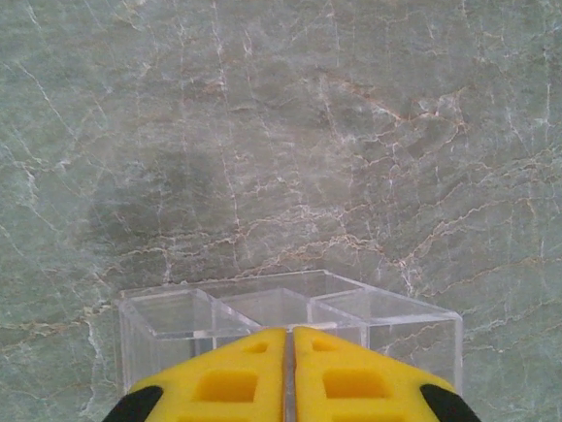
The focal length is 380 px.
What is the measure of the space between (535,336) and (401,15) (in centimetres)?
19.8

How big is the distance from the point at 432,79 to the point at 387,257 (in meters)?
0.094

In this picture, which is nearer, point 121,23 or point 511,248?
point 121,23

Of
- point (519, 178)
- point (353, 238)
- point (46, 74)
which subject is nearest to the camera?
point (46, 74)

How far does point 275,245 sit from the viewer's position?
174 mm

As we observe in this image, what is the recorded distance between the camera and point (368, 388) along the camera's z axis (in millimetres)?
72

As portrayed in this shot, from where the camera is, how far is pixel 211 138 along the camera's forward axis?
16.3cm

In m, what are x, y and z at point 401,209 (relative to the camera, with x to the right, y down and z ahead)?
(0.061, -0.001, 0.190)

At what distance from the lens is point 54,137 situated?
147mm

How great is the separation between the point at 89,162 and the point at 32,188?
0.075 ft

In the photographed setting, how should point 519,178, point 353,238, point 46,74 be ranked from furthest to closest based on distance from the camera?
1. point 519,178
2. point 353,238
3. point 46,74

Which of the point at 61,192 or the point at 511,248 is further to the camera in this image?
the point at 511,248

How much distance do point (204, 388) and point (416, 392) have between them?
3.7 cm

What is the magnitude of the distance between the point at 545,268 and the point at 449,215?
3.00 inches

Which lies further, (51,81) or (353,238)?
(353,238)

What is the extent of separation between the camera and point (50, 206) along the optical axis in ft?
0.488

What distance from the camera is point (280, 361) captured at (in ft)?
0.241

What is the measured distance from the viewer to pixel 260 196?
17.1cm

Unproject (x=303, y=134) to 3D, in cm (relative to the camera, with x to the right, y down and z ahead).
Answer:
(1.0, -3.5, 17.4)

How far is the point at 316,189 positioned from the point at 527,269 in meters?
0.139

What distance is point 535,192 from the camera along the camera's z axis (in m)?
0.213

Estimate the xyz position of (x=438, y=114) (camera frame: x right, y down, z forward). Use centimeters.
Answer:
(8.1, -5.0, 19.2)

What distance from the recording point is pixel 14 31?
14.0 cm
